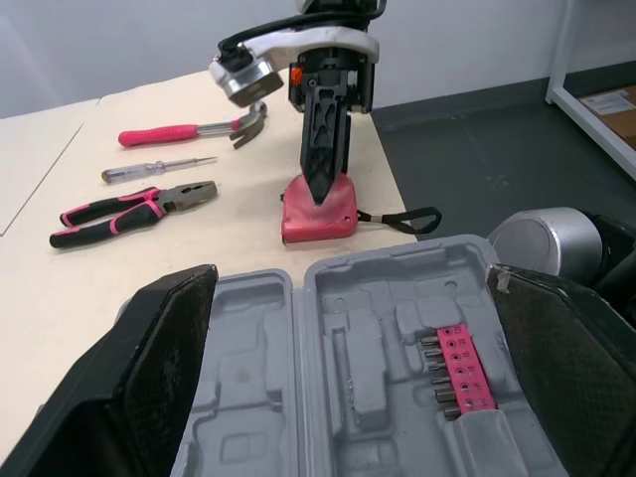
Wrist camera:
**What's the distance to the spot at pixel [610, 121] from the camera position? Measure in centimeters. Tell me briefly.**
The camera is separated from the spot at pixel [610, 121] by 131.3 cm.

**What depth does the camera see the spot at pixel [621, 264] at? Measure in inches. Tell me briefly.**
The spot at pixel [621, 264] is at a depth of 10.6 in.

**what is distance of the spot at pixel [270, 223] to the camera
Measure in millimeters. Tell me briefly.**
From where the picture was taken, the spot at pixel [270, 223] is about 324 mm away.

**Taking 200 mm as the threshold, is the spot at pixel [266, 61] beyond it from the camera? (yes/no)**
yes

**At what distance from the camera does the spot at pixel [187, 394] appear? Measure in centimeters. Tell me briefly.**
The spot at pixel [187, 394] appears at a camera distance of 7.7 cm.

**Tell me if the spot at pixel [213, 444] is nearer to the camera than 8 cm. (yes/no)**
no

